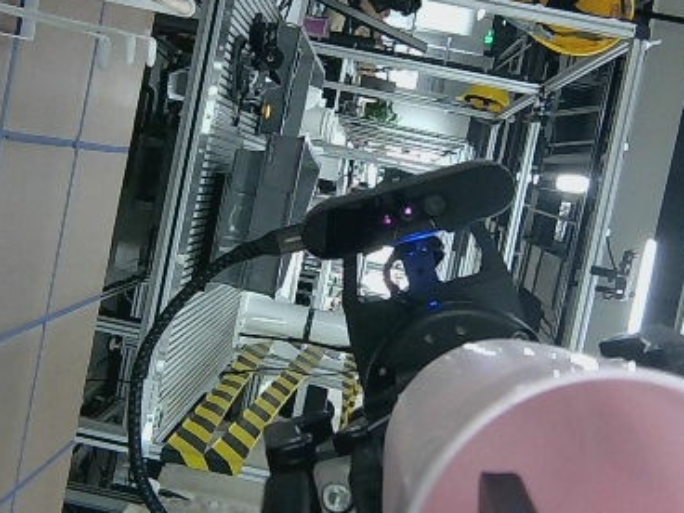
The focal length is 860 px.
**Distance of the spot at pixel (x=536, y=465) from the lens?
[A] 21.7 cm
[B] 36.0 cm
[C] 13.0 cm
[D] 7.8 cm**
A

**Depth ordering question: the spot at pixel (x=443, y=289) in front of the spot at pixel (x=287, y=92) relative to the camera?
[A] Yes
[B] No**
A

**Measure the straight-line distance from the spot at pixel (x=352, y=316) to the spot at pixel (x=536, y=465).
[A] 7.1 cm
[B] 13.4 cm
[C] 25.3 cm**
B

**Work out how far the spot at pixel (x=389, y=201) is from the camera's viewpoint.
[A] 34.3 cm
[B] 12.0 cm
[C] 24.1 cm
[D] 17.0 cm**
A

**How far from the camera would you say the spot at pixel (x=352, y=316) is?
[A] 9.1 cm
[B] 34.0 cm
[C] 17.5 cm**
B

